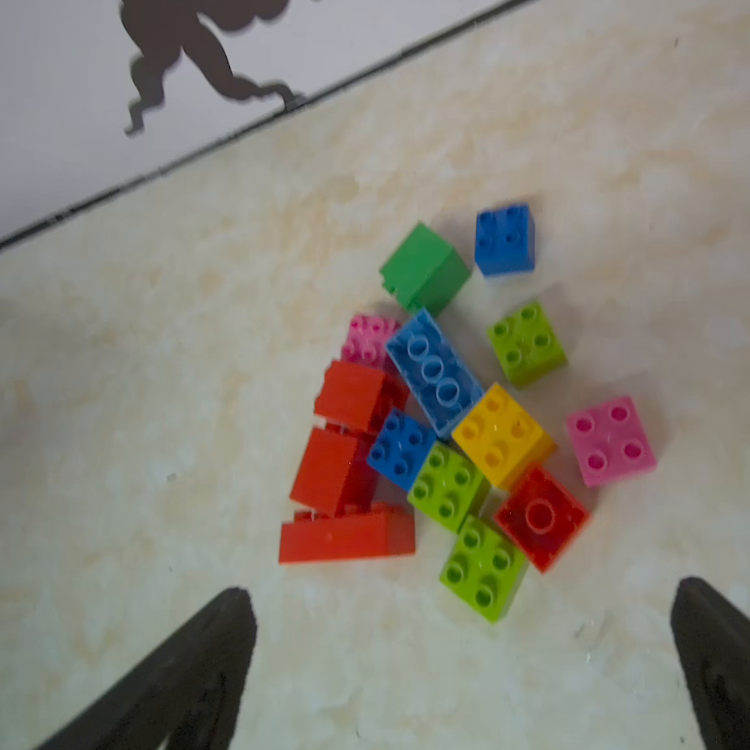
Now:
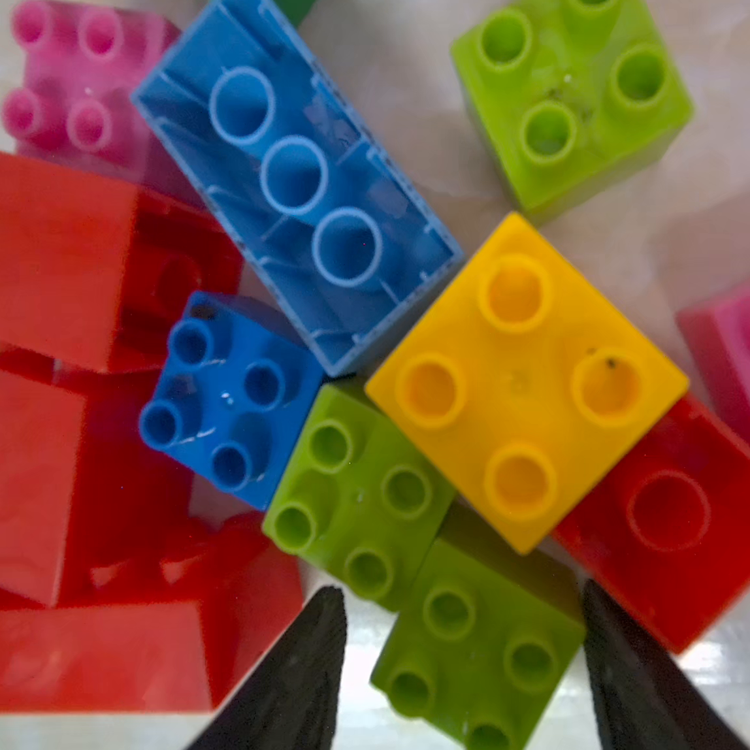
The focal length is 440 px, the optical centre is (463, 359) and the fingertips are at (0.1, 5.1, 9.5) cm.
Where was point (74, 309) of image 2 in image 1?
[358, 410]
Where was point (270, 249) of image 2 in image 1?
[422, 393]
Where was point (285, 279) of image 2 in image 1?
[425, 403]
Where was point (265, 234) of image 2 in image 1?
[421, 388]
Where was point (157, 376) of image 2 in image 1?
[377, 437]
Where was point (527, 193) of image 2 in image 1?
[507, 375]
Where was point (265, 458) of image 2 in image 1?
[411, 467]
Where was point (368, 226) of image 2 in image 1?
[455, 385]
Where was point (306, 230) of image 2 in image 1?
[434, 387]
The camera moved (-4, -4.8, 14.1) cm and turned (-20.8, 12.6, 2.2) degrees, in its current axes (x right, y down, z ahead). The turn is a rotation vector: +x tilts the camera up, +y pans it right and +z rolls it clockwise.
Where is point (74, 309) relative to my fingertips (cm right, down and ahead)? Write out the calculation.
Match in image 1: (358, 410)
Lens distortion: small
Corrected for the turn = (358, 410) rotated by (20.8, -12.6, -2.2) degrees = (242, 251)
Shift in x = 242 - 74 = 168 px
Pixels from centre = 242 - 463 = -221 px
Depth = (focal length * move right - pixels from centre * move ahead) / shift = (440 * (-4) - (-221) * 14.1) / 168 = (-1760 - (-3116.1)) / 168 = 1356.1 / 168 = 8.1 cm
Right of the camera = (x - centre x) * depth / focal length = (74 - 463) * 8.1 / 440 = -7.2 cm
Down from the camera = (y - centre y) * depth / focal length = (309 - 359) * 8.1 / 440 = -0.9 cm
From the fingertips = (right, down, depth) - fingertips = (-7.2, -0.9, 8.1) - (0.1, 5.1, 9.5) = (-7.3, -6.0, -1.4) cm
Would closing now pinch that exact spot? no
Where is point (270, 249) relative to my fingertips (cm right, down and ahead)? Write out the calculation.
Match in image 1: (422, 393)
Lens distortion: small
Corrected for the turn = (422, 393) rotated by (20.8, -12.6, -2.2) degrees = (314, 230)
Shift in x = 314 - 270 = 44 px
Pixels from centre = 314 - 463 = -149 px
Depth = (focal length * move right - pixels from centre * move ahead) / shift = (440 * (-4) - (-149) * 14.1) / 44 = (-1760 - (-2100.9)) / 44 = 340.9 / 44 = 7.7 cm
Right of the camera = (x - centre x) * depth / focal length = (270 - 463) * 7.7 / 440 = -3.4 cm
Down from the camera = (y - centre y) * depth / focal length = (249 - 359) * 7.7 / 440 = -1.9 cm
From the fingertips = (right, down, depth) - fingertips = (-3.4, -1.9, 7.7) - (0.1, 5.1, 9.5) = (-3.5, -7.0, -1.8) cm
Would closing now pinch that exact spot? no
